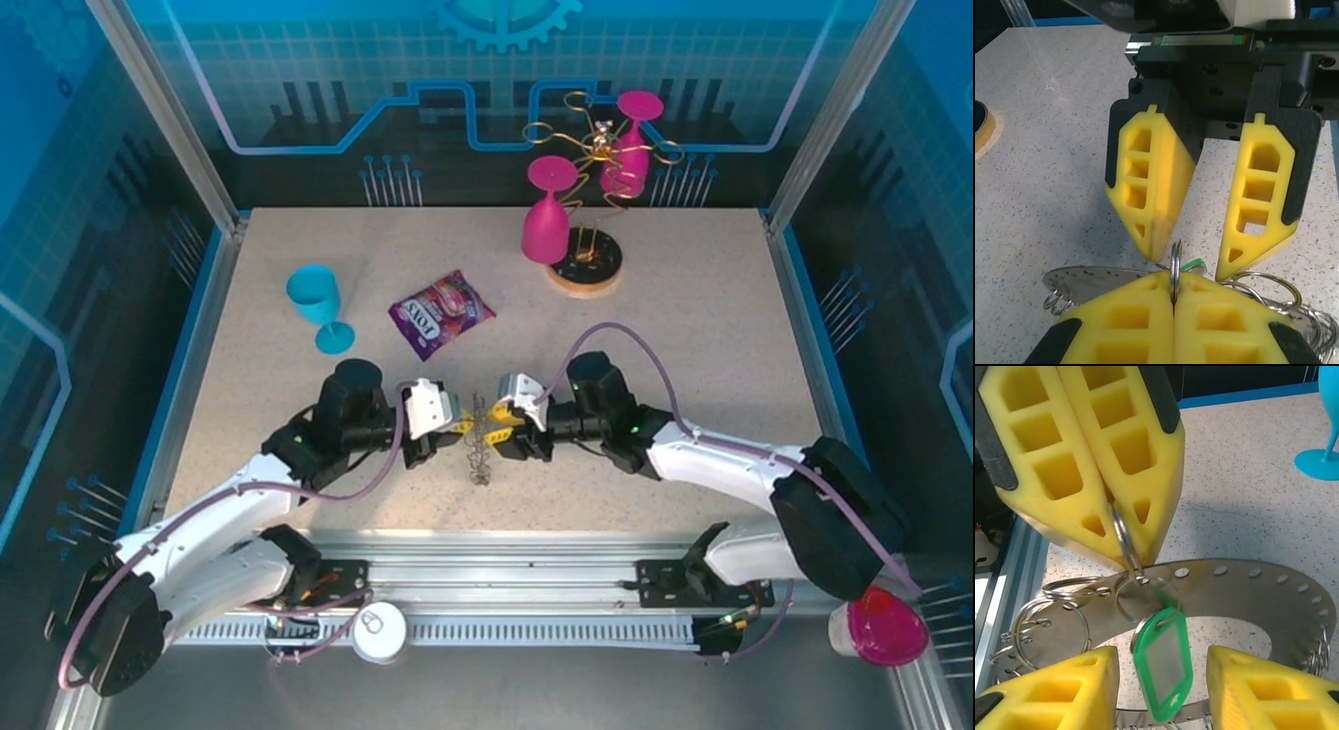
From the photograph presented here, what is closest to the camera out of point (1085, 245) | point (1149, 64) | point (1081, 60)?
point (1149, 64)

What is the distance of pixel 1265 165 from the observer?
4.40 inches

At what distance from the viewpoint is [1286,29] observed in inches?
4.14

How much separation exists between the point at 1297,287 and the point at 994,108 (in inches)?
20.47

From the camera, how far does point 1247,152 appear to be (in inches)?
4.11

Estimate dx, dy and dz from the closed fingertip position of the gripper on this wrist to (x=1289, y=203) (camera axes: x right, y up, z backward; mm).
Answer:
(40, 27, -6)

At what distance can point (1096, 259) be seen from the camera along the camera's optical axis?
293 mm

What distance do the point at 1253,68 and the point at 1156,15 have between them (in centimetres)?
4.1

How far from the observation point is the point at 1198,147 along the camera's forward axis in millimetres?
169

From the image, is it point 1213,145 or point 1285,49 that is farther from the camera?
point 1213,145

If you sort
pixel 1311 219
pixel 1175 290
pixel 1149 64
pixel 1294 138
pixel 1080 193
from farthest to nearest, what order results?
pixel 1080 193
pixel 1311 219
pixel 1149 64
pixel 1294 138
pixel 1175 290

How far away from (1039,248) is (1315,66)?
0.297 meters

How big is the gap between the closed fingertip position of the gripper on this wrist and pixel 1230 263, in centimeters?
2.7

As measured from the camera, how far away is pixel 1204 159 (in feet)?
1.153

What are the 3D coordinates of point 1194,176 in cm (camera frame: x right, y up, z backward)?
(4.4, 0.7, -33.8)

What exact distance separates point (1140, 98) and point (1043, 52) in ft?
1.947

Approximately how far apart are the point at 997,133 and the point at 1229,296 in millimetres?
477

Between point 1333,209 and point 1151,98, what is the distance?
24.3 centimetres

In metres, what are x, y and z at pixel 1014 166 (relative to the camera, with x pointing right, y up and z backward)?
(-0.190, 0.020, -0.402)

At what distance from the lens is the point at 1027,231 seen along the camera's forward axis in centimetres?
32.9

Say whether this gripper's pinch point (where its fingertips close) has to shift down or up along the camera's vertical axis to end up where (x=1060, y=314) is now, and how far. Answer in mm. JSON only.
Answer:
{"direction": "down", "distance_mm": 83}

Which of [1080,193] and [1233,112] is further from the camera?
[1080,193]

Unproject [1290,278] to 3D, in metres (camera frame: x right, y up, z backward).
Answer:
(0.115, -0.083, -0.248)

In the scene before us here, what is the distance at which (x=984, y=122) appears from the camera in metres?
0.449

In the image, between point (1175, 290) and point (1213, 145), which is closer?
point (1175, 290)

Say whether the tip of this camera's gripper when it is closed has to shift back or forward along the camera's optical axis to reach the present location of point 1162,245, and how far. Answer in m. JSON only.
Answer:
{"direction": "forward", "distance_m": 0.042}

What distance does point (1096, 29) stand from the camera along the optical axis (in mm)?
652
